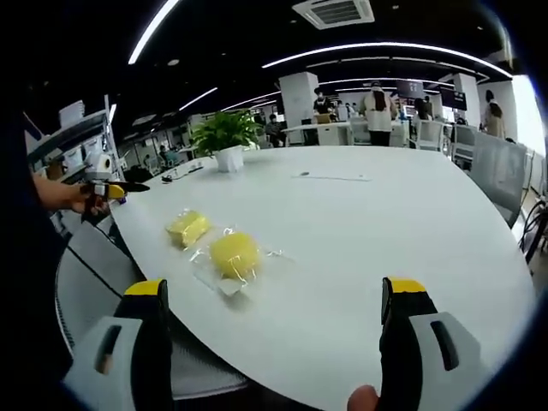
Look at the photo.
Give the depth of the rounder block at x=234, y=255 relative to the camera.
I'd estimate 273 millimetres.
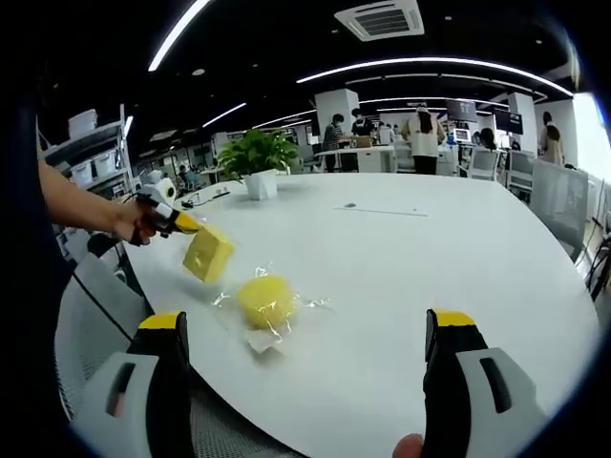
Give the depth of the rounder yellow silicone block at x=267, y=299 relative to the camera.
I'd estimate 250 millimetres.
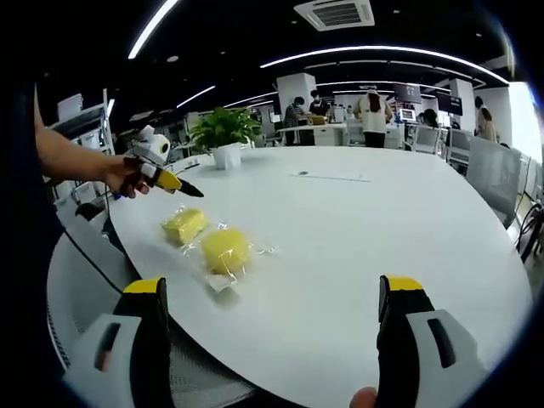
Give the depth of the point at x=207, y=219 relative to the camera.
I'd estimate 438 millimetres.
